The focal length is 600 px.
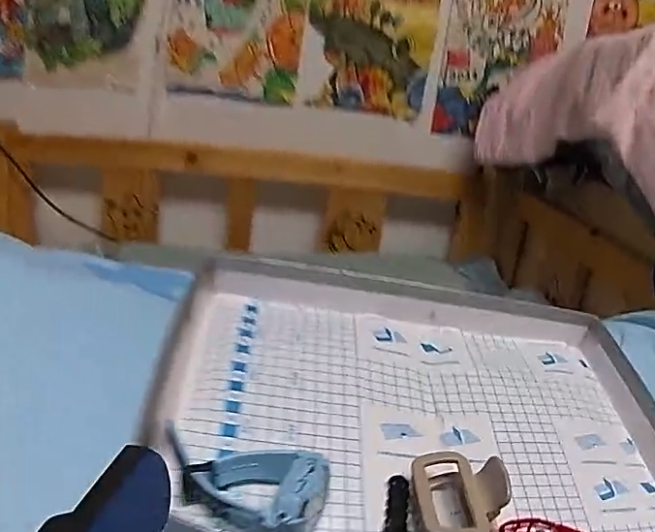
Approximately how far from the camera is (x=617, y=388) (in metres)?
0.44

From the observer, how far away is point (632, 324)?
55.3 cm

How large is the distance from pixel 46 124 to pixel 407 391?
100.6cm

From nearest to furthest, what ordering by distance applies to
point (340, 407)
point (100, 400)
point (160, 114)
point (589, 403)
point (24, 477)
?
1. point (24, 477)
2. point (100, 400)
3. point (340, 407)
4. point (589, 403)
5. point (160, 114)

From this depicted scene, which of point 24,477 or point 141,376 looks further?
point 141,376

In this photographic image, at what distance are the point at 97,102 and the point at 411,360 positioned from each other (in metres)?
0.93

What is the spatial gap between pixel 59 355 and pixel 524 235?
0.96 metres

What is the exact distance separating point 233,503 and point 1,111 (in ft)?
3.64

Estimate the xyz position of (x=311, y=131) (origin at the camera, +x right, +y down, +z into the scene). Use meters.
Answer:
(-0.035, -0.265, 1.164)

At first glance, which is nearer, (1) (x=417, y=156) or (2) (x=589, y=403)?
(2) (x=589, y=403)

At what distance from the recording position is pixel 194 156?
1115 millimetres

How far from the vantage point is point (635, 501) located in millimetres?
346

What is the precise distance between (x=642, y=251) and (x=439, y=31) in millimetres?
622

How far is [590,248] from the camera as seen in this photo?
0.86 m

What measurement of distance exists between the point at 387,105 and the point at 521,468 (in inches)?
36.00

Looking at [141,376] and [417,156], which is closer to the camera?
[141,376]

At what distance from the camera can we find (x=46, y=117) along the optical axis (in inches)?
43.14

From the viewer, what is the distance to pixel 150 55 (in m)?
1.08

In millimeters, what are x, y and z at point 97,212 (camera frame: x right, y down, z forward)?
(-467, -108, 1141)

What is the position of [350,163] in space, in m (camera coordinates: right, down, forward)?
(0.042, -0.199, 1.149)

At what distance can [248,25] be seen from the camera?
1079mm

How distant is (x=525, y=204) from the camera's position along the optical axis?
1.08 metres

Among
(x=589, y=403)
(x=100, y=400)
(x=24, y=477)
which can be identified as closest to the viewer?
(x=24, y=477)
